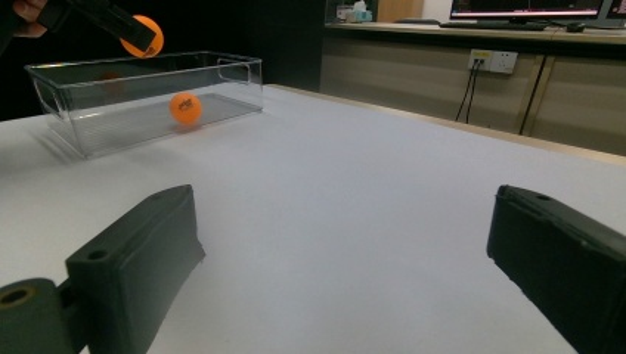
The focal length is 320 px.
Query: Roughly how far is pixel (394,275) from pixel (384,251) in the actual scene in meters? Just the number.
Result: 0.021
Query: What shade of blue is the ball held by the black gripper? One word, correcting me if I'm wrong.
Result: Orange
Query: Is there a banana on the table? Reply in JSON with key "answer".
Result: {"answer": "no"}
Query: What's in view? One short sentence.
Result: There are orange balls, a clear plastic bin, dark gripper parts, a white table, a wall socket with cables and a monitor on a desk.
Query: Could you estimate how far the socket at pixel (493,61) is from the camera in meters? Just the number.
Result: 1.292
